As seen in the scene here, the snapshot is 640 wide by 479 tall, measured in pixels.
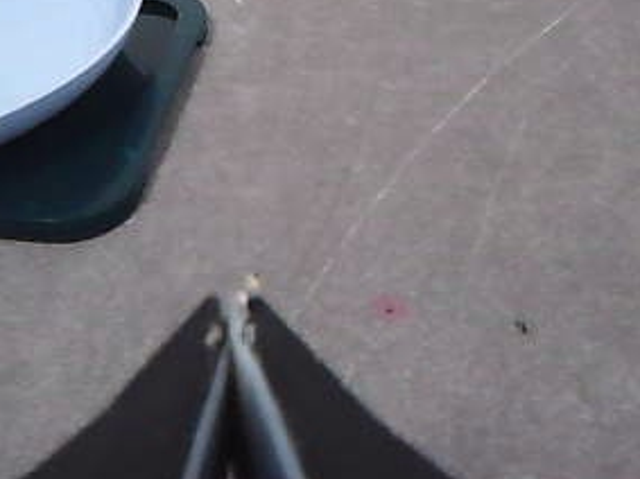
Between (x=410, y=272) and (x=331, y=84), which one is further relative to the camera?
(x=331, y=84)

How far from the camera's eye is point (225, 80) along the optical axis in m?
0.401

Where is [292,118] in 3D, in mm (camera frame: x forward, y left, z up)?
(380, 10, 45)

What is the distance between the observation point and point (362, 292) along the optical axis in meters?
0.310

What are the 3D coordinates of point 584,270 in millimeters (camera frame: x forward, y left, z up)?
(320, -79, -9)

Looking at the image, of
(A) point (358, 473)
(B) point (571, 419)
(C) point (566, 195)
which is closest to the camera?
(A) point (358, 473)

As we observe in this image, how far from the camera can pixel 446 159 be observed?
362mm

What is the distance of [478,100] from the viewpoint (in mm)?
390

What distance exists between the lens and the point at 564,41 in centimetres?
42.4

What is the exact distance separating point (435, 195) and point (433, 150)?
0.084ft

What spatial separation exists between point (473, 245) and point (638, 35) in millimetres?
158

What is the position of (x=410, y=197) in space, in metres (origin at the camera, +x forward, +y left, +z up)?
(0.345, -0.030, 0.014)

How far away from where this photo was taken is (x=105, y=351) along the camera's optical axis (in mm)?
291

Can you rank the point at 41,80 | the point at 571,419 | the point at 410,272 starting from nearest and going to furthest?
the point at 571,419
the point at 410,272
the point at 41,80

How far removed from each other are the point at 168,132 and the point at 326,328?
11.4 cm

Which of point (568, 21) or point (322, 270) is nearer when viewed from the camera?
point (322, 270)

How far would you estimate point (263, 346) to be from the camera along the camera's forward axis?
0.373 feet

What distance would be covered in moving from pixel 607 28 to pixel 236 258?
20.7 centimetres

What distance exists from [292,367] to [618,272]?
0.229 meters

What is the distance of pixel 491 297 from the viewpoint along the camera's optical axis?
0.310 m

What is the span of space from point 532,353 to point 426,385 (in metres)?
0.032

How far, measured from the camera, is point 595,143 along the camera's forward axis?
0.370 m

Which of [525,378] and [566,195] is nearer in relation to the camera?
[525,378]
